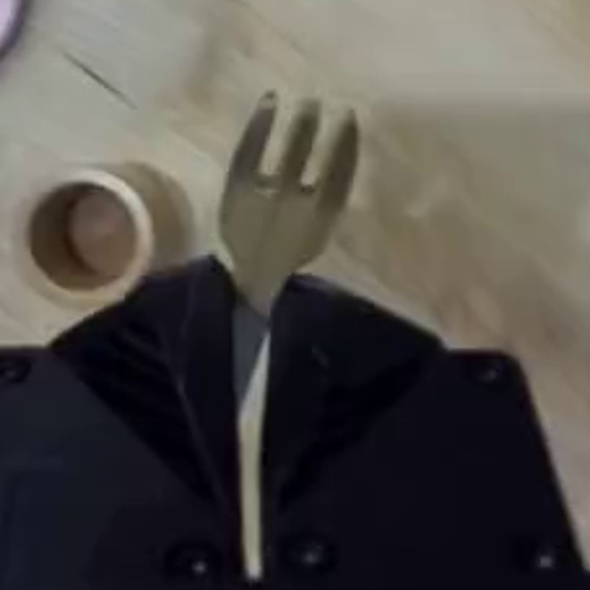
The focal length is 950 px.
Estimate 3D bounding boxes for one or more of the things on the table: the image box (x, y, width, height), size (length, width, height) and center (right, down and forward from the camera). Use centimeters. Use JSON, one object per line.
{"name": "wooden cup", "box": [18, 164, 169, 143], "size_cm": [6.3, 5.3, 5.9], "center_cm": [-7.9, -2.8, 40.0]}

